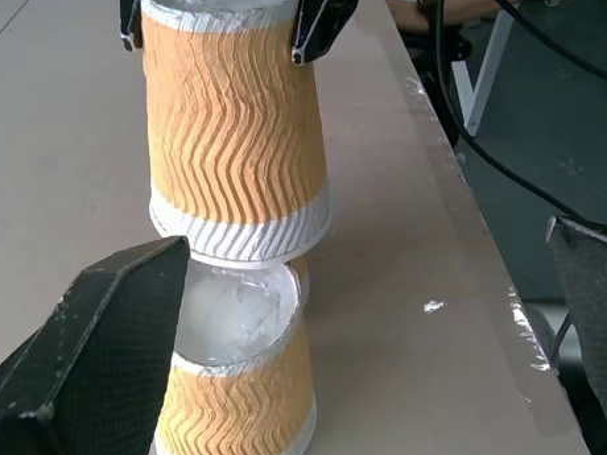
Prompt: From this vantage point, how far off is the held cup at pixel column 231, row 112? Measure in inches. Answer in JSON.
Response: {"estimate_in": 6.2}

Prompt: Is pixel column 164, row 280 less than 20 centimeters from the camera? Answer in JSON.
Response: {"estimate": true}

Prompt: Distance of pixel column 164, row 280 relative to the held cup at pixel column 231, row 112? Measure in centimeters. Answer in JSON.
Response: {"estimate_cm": 8.1}

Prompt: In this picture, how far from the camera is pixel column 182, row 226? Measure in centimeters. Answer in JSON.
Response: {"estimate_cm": 18.0}

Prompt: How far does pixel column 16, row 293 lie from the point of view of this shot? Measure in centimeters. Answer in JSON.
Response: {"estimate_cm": 27.8}

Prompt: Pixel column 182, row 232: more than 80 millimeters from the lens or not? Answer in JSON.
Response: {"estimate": true}

